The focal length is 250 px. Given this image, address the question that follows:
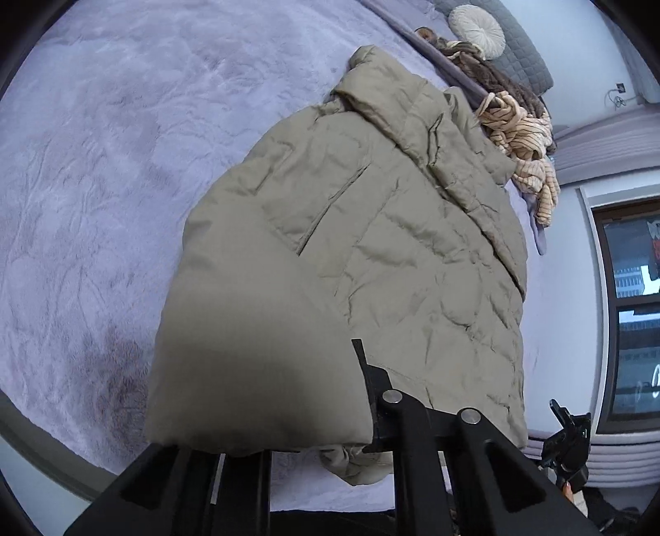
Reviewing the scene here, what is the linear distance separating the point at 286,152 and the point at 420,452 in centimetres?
17.8

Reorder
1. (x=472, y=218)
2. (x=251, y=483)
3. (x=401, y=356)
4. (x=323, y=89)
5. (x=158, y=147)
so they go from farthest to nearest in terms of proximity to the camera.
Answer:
(x=472, y=218) → (x=323, y=89) → (x=401, y=356) → (x=158, y=147) → (x=251, y=483)

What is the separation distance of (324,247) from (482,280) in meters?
0.245

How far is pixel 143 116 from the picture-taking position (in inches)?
4.82

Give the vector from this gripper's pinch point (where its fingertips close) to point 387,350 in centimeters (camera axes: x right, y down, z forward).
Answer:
(4.2, 1.7, 5.1)

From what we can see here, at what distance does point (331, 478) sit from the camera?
152 millimetres

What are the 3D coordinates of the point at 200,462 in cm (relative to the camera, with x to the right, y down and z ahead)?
(-3.5, 4.9, 4.9)

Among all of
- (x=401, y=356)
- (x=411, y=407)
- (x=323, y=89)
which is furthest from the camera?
(x=323, y=89)

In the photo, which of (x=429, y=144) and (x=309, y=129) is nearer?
(x=309, y=129)

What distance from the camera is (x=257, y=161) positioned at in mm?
141

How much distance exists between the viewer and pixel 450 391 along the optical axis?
7.93 inches

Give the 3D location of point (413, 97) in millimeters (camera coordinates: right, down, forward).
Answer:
(117, -260, 278)

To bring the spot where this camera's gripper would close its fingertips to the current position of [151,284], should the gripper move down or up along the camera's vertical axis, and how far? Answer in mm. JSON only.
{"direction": "up", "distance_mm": 33}

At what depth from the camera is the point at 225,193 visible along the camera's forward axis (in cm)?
12.2

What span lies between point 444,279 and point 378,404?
0.643 feet

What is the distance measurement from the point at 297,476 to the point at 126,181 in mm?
232

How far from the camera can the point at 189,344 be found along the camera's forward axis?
0.195ft

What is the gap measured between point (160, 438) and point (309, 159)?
18.6 centimetres

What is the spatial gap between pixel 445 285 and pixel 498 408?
0.212 metres

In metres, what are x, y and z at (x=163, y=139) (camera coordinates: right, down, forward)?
(-0.122, -0.102, 0.133)

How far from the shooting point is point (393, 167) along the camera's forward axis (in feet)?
0.797

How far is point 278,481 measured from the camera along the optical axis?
0.432ft

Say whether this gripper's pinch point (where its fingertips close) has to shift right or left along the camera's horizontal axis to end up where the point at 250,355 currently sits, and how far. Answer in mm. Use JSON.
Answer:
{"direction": "left", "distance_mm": 21}

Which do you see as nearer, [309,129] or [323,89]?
[309,129]

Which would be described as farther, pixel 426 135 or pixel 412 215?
pixel 426 135

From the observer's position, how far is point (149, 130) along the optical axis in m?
0.126

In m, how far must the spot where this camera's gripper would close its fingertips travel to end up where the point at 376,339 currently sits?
0.059
